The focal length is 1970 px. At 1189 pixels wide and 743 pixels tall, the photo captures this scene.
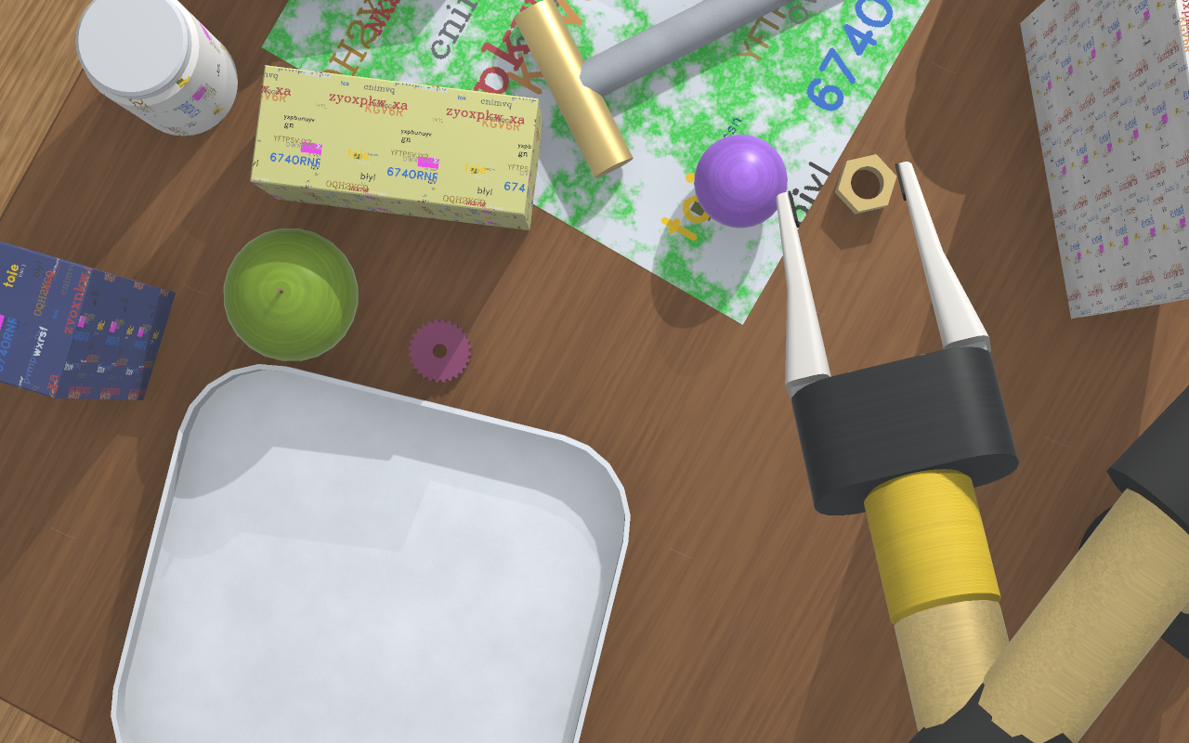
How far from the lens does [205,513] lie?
48.13 inches

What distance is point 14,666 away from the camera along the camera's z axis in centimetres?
122.4

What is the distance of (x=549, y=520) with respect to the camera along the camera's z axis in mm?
1222

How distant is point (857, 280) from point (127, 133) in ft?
1.52

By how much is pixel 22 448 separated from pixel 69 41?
1044mm

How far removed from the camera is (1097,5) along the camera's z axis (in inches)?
41.61

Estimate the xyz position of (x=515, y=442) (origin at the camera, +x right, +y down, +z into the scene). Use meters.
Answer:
(-0.049, 0.044, 1.223)

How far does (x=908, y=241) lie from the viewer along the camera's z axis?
4.031ft

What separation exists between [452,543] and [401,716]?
11.1cm

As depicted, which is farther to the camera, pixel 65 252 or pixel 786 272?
pixel 65 252

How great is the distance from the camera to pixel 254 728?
4.002 ft

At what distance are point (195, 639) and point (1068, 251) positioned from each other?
23.15 inches

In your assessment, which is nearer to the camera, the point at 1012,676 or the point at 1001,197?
the point at 1012,676

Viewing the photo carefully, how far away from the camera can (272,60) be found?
1231 millimetres

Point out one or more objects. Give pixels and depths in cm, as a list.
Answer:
- box (76,328): 102.7 cm
- ball (739,180): 117.2 cm

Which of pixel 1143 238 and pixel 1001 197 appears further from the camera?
pixel 1001 197

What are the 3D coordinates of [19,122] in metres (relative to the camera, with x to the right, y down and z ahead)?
(-0.630, -0.273, 2.159)

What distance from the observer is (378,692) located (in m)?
1.22
